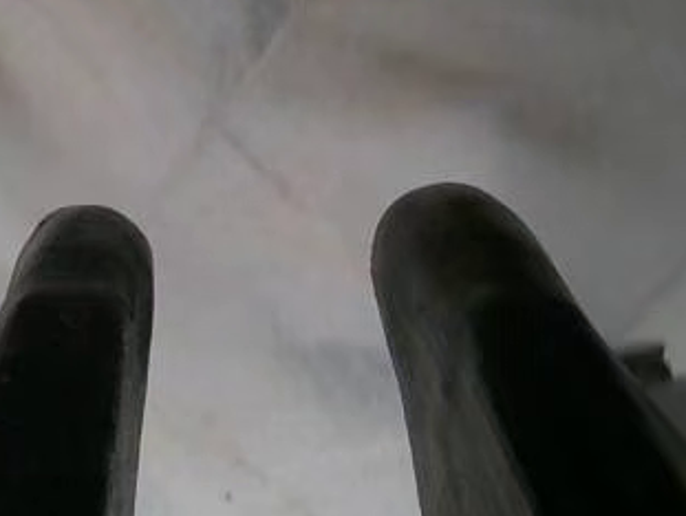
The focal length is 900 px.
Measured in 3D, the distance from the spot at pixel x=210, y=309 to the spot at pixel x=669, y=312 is 31.4 cm.
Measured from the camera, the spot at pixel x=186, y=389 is 67.0 cm away.
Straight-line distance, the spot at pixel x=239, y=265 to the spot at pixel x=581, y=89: 26.5 cm.
